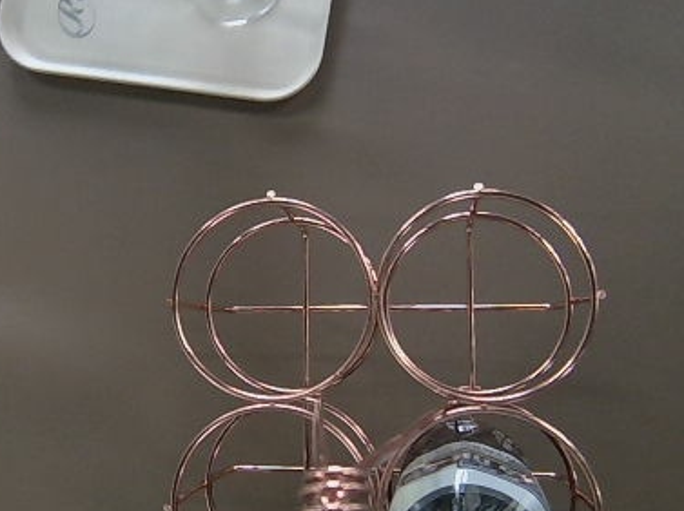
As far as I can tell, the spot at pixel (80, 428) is 56.4 cm from the camera.
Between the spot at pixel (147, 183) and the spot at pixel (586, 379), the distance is 31.3 cm.
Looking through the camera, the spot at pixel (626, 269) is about 53.7 cm away.
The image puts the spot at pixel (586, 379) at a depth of 53.3 cm.
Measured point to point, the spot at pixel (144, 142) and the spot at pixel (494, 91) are 23.5 cm apart.
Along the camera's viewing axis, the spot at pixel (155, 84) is 57.4 cm out.
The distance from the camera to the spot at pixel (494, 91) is 55.3 cm.
